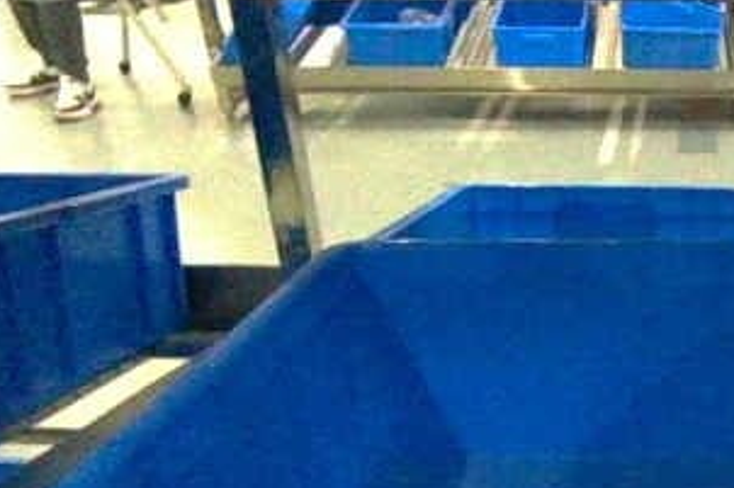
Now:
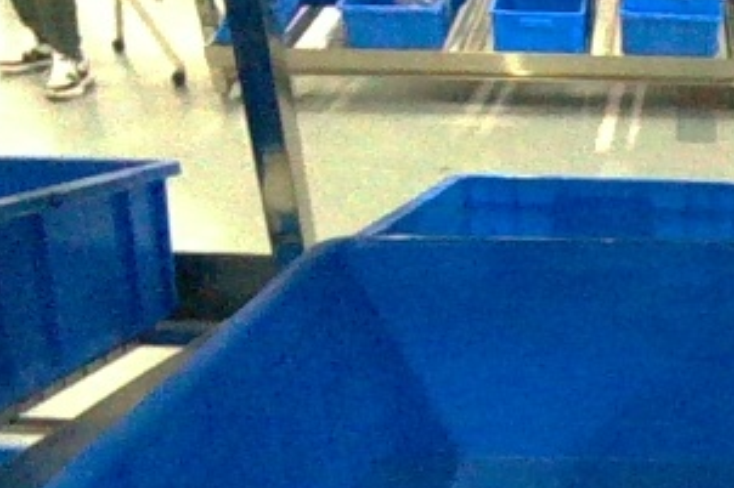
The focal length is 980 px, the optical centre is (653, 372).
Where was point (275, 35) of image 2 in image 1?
[281, 51]
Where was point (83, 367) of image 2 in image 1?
[95, 379]
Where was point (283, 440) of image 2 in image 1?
[294, 438]
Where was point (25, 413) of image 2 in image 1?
[38, 424]
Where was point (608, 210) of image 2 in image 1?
[611, 216]
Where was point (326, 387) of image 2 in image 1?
[336, 388]
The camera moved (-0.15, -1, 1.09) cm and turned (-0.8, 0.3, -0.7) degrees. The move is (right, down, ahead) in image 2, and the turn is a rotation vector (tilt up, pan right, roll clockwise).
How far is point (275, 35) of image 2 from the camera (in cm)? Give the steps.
Match in image 1: (281, 51)
Lens distortion: small
With the camera's turn undone = (281, 51) rotated by (0.8, -0.3, 0.7) degrees = (277, 31)
Parallax in y = 31 − 35 = -4 px, too small to triangulate
Depth by eye ≈ 97.5 cm
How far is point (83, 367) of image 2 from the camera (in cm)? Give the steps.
Match in image 1: (95, 379)
Lens distortion: small
With the camera's turn undone = (95, 379) rotated by (0.8, -0.3, 0.7) degrees = (88, 358)
Parallax in y = 358 − 367 = -9 px, too small to triangulate
Depth by eye ≈ 95.8 cm
